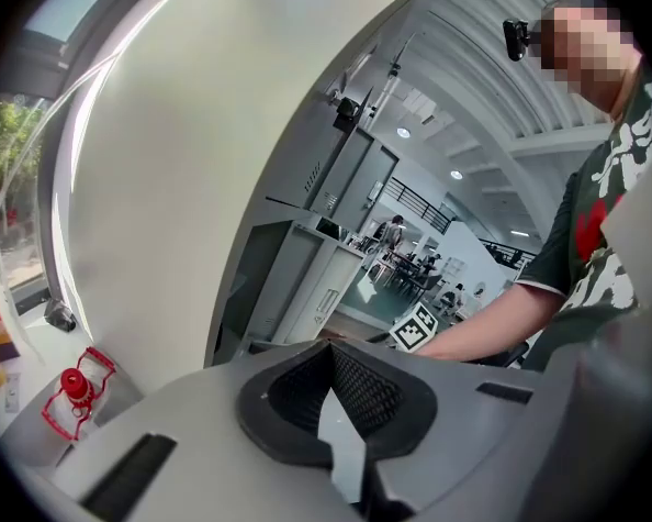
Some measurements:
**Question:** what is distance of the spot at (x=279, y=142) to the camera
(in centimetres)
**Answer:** It's roughly 10.9 cm from the lens.

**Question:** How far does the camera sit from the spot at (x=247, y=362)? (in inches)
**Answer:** Roughly 2.9 in from the viewpoint.

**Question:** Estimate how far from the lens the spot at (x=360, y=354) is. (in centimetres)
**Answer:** Around 8.4 cm.

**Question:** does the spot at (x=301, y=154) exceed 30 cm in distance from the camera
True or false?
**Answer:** False

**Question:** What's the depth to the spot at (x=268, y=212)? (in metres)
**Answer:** 0.177 m from the camera.

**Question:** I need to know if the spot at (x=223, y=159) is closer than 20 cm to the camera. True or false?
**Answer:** True

